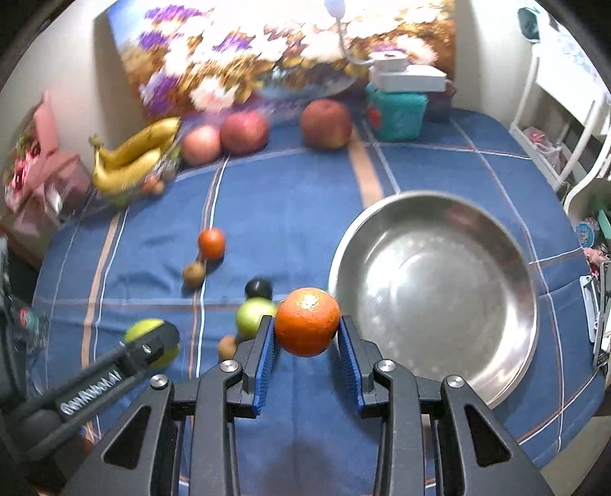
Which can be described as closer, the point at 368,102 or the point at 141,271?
the point at 141,271

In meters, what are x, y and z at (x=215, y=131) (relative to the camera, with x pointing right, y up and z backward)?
(-0.146, 0.216, -0.322)

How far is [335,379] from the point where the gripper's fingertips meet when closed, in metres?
0.092

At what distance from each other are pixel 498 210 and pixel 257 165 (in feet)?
1.178

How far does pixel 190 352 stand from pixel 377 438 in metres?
0.201

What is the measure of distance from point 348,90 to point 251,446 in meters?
0.500

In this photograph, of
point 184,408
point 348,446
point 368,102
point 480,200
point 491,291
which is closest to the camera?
point 184,408

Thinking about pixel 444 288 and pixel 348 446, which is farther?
pixel 444 288

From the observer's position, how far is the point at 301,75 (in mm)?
291

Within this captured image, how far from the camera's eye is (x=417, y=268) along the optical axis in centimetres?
22.5

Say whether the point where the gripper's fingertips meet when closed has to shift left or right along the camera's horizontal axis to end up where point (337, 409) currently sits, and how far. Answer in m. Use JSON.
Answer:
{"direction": "right", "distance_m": 0.028}

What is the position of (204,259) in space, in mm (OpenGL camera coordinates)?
(-118, 3, -261)

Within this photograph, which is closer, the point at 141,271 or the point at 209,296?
the point at 209,296

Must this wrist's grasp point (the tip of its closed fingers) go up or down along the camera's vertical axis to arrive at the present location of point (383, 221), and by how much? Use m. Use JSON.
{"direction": "up", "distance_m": 0.078}

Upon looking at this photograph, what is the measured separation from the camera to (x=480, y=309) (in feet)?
0.632

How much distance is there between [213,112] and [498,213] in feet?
1.580

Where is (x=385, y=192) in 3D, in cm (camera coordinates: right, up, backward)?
(9.7, 8.3, -26.0)

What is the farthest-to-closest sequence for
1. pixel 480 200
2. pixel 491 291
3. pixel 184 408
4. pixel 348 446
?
1. pixel 480 200
2. pixel 491 291
3. pixel 348 446
4. pixel 184 408

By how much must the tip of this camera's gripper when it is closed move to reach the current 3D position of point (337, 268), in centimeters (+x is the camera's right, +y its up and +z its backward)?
(2.7, 3.1, -7.2)

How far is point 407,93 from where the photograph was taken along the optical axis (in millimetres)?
247

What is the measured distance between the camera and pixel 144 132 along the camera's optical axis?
272 mm

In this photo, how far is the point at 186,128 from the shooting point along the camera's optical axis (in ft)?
1.113

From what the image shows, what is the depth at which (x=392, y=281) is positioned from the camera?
22.2 centimetres

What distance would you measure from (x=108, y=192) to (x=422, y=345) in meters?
0.506

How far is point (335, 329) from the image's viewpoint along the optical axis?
0.109 m

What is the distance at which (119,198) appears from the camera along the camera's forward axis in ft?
1.037

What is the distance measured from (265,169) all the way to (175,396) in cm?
30.9
